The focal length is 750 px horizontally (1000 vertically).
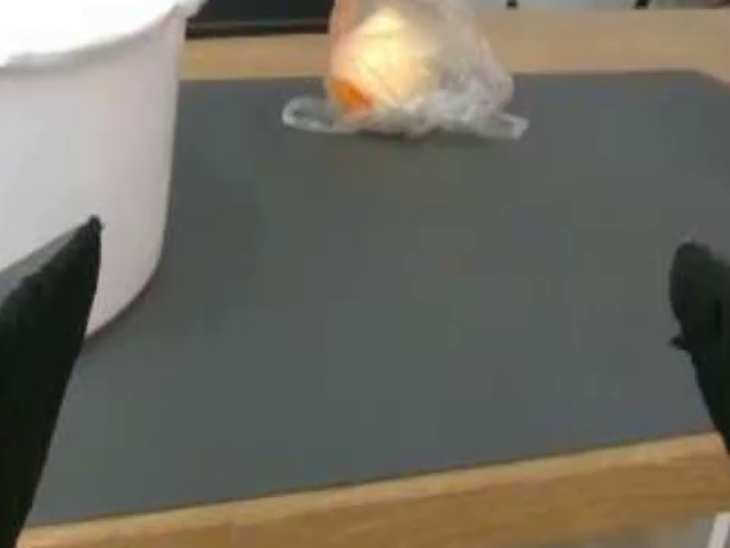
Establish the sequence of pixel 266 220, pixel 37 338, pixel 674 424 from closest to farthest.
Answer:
pixel 37 338, pixel 674 424, pixel 266 220

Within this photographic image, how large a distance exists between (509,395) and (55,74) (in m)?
0.188

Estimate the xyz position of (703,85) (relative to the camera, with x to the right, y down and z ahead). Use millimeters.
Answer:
(291, -123, 656)

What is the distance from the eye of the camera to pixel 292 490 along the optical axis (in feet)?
0.818

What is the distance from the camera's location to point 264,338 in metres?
0.311

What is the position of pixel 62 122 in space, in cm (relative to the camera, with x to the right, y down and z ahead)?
(-10.2, -3.9, 24.5)

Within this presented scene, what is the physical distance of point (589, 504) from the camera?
0.281 m

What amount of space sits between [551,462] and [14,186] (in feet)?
0.655

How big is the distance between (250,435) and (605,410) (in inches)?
5.36

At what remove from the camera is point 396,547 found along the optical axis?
265mm

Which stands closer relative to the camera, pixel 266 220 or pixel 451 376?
pixel 451 376

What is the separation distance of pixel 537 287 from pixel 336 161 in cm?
15.5

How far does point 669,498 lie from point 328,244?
178 mm

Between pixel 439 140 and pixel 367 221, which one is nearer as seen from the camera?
pixel 367 221

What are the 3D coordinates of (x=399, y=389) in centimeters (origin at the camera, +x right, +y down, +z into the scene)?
(1.3, 3.3, 29.2)

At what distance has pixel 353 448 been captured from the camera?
0.873ft

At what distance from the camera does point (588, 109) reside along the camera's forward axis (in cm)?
58.2

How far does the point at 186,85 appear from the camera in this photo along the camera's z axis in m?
0.571

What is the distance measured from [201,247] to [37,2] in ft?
0.453

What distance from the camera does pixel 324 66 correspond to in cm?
64.2

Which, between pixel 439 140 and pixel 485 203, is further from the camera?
pixel 439 140

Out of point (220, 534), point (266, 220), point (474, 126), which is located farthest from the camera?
point (474, 126)

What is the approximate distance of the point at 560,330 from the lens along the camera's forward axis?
33.4 cm
